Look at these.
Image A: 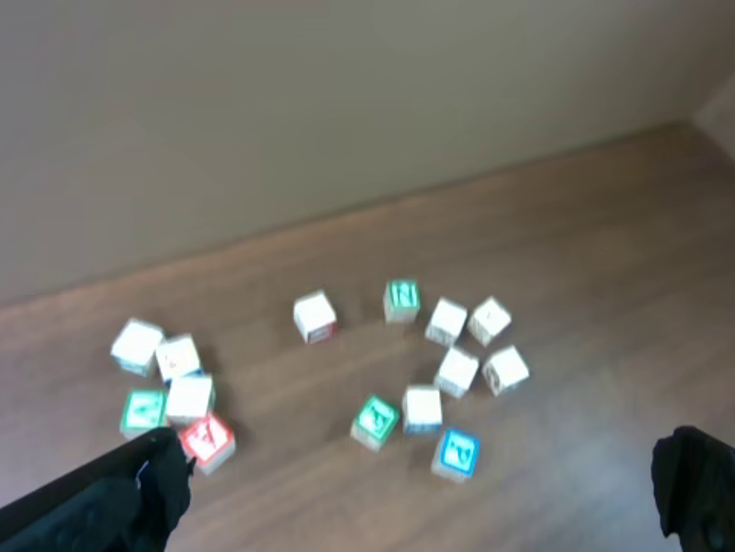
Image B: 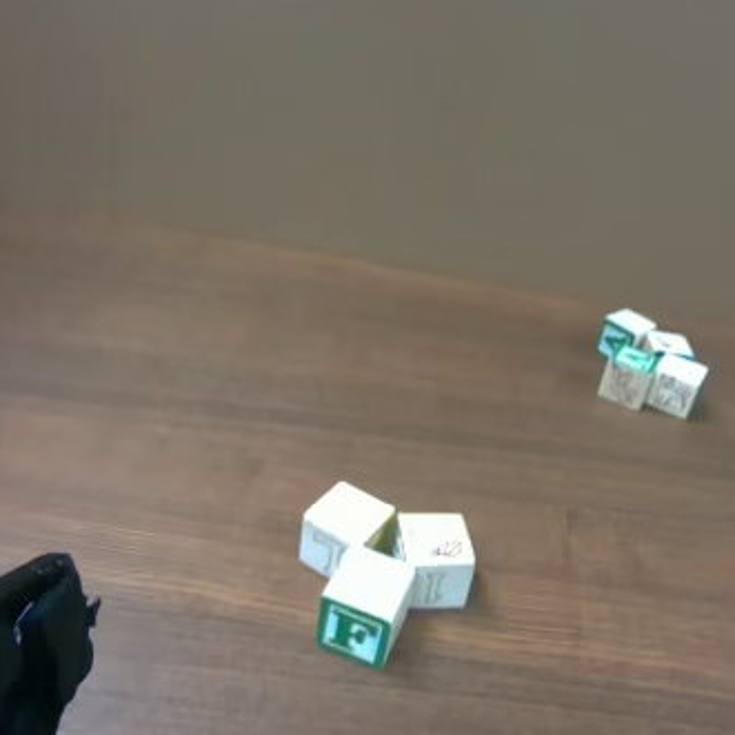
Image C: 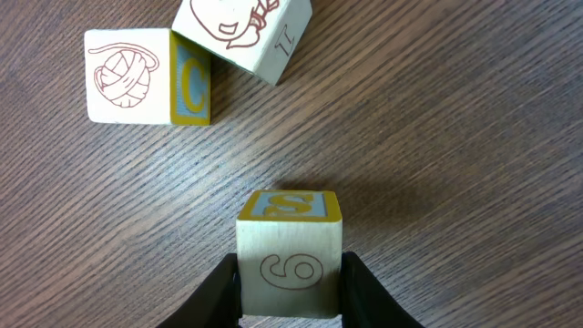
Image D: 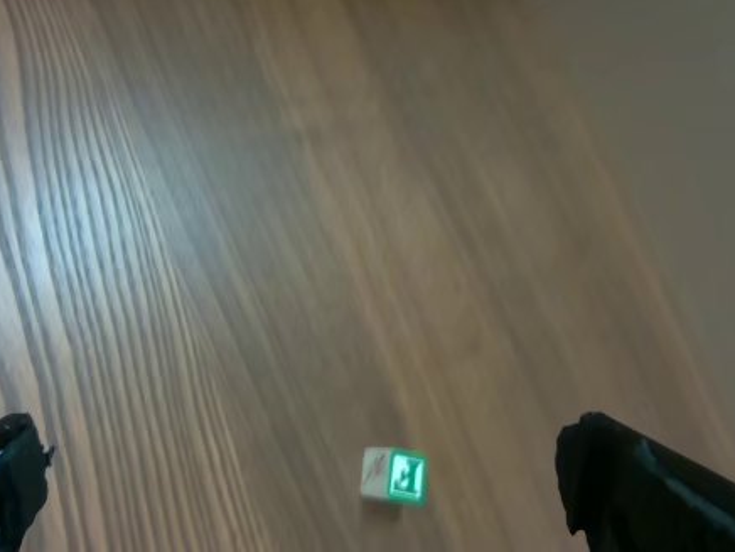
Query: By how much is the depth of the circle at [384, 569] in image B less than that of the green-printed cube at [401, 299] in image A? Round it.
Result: 0.20 metres
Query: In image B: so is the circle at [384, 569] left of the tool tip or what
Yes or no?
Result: Yes
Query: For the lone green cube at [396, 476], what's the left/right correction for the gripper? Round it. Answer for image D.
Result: Right by 0.06 metres
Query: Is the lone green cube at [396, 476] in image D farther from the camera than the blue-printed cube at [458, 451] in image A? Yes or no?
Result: No
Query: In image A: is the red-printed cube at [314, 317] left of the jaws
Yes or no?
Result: Yes
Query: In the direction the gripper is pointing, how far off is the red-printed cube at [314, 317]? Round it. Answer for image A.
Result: 0.32 metres
